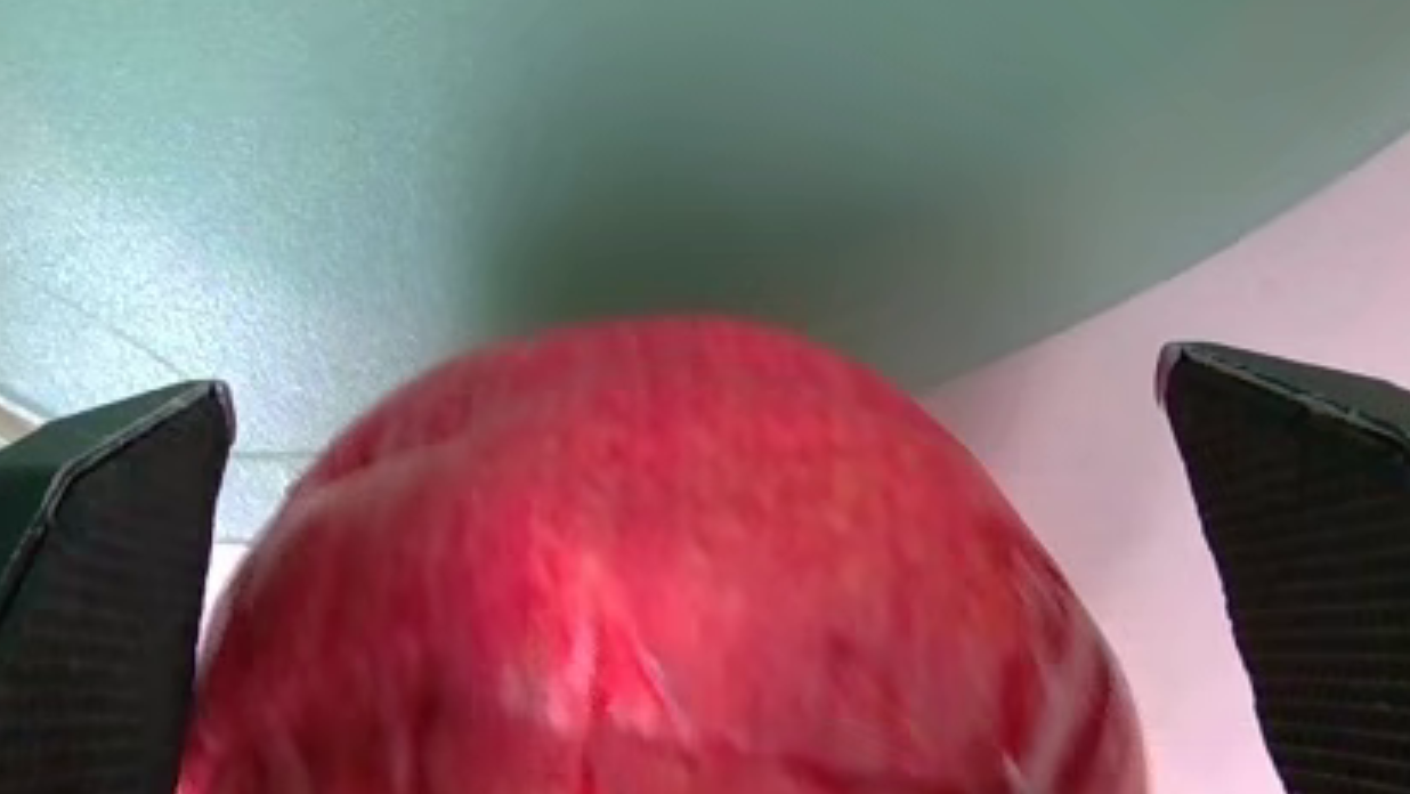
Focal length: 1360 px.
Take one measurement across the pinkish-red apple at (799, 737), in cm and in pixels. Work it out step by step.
True size: about 6.1 cm
Edges: (189, 737), (1141, 737)
Apparent size = 1141 - 189 = 952 px
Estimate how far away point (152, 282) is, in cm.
13.3
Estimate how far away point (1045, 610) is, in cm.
8.2
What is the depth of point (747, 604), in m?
0.075
